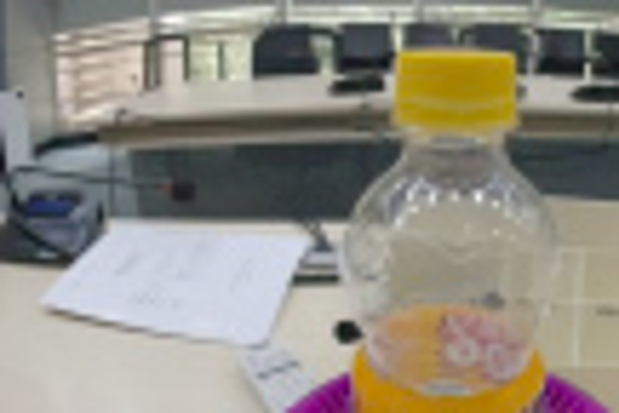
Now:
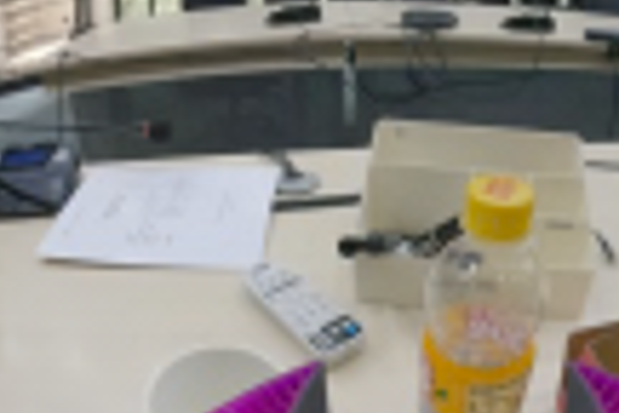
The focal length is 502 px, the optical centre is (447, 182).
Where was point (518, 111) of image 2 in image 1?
[589, 186]
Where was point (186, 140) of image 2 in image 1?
[244, 207]
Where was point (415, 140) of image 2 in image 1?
[449, 209]
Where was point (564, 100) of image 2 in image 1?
out of view
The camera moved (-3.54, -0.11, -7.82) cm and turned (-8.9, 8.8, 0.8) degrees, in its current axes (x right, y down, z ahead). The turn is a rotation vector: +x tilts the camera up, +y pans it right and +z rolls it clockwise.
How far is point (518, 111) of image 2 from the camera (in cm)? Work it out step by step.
In image 1: (589, 186)
Lens distortion: small
Without the rotation = (589, 186) rotated by (8.9, -8.8, -0.8) degrees = (509, 107)
Parallax in x = 509 - 518 = -9 px, too small to triangulate
Depth by eye ≈ 196.9 cm
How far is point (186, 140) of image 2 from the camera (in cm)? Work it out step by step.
In image 1: (244, 207)
Lens distortion: too large to triangulate
Depth by eye ≈ 169.8 cm
